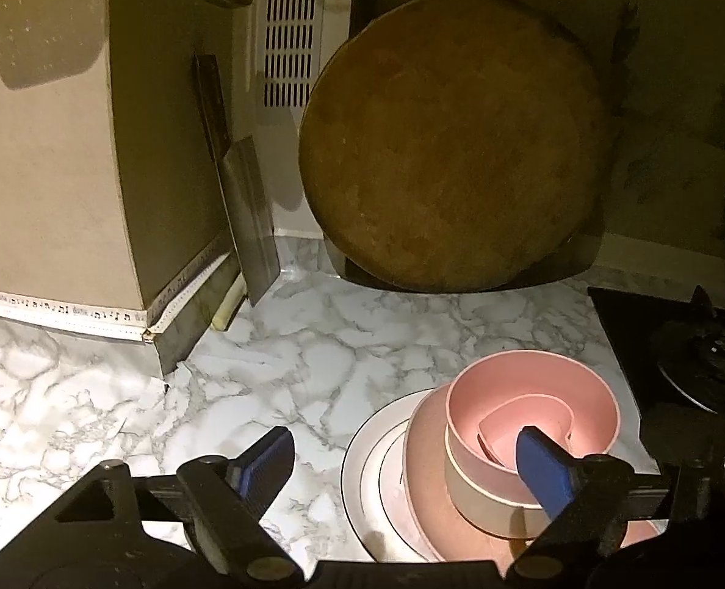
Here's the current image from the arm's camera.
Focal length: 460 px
Compute the depth difference, the surface at (371, 128) minus the surface at (465, 427). Answer in cm.
18.3 cm
Please report the distance between the lens and the surface at (155, 66). Answer in cm.
35.1 cm
Camera distance of the surface at (304, 435) in cm?
38.6 cm
How far away from the viewer does the surface at (462, 211) sit in cm?
53.3 cm
